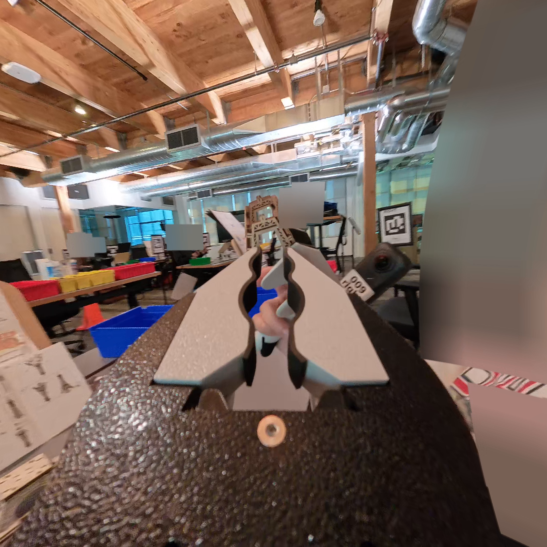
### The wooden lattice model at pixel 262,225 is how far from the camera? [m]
approx. 0.16 m

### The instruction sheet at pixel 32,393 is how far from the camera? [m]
approx. 0.43 m

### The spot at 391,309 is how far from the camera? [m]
approx. 1.46 m

